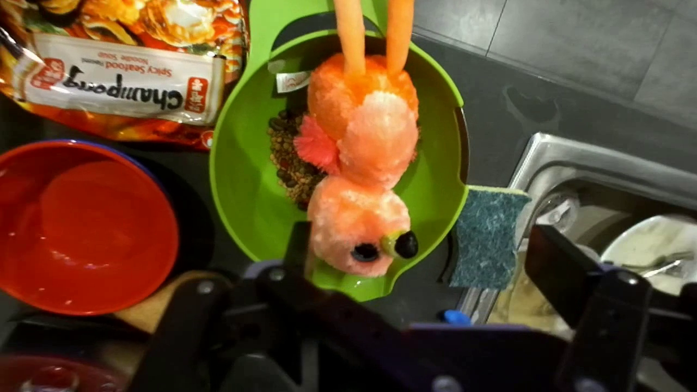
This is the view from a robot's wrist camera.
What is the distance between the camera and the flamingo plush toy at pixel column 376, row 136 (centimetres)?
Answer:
24.8
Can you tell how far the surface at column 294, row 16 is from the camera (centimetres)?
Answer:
23.7
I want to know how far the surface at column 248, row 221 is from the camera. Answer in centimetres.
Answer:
31.3
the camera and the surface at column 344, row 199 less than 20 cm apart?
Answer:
Nope
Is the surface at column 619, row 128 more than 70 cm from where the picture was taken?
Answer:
Nope
